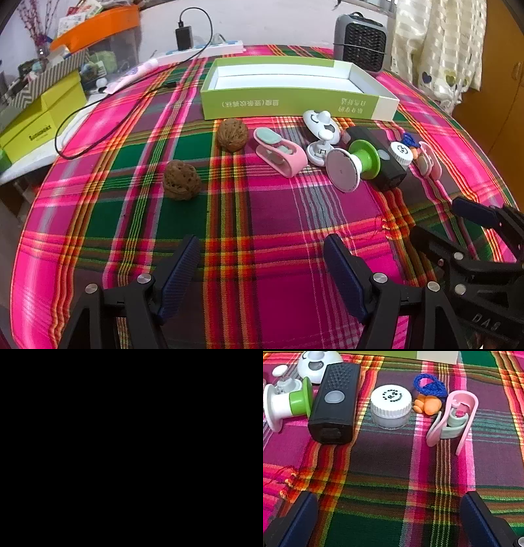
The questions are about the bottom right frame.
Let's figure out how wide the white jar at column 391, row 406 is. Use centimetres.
Around 2.6 cm across.
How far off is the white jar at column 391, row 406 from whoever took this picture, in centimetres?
I'd estimate 14.6 cm.
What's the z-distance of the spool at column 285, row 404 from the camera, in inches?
It's roughly 5.6 in from the lens.
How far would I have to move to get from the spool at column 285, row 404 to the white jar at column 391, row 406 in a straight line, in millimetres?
Around 68 mm.
